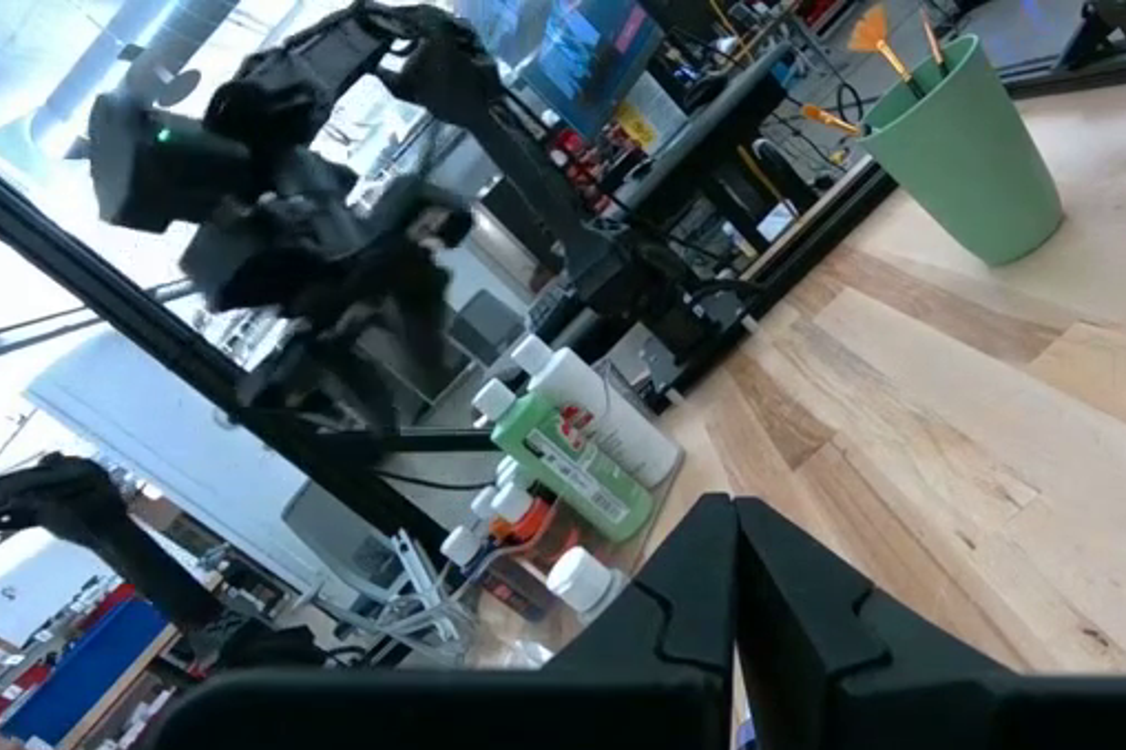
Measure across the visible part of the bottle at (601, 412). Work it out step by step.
Actual size: about 16.9 cm
Opposite edges: (520, 345), (672, 471)
Size in pixels = sqrt((672 - 520)^2 + (471 - 345)^2) = 197 px
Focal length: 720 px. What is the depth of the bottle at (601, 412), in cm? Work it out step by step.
Depth = focal length * actual size / size in pixels = 720 * 16.9 / 197 = 61.8 cm
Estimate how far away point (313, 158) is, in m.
0.47
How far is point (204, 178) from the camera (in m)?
0.41
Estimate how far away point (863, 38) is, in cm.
46.7
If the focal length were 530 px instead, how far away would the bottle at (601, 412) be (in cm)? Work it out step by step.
Depth = focal length * actual size / size in pixels = 530 * 16.9 / 197 = 45.5 cm
